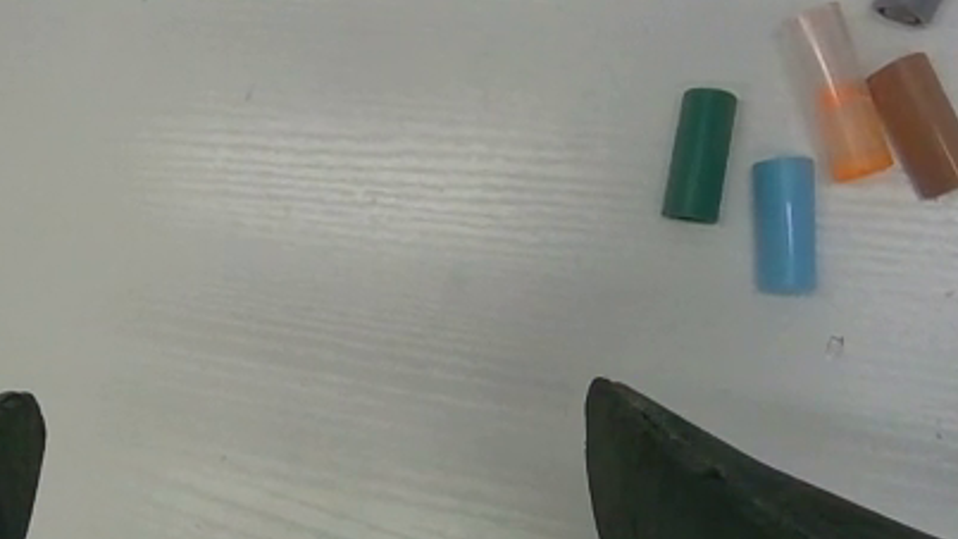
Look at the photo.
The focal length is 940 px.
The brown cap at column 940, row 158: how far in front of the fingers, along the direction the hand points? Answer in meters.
0.063

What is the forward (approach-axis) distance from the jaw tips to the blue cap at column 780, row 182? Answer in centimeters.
6.9

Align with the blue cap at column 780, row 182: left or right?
right

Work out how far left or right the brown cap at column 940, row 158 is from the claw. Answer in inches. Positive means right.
+5.1

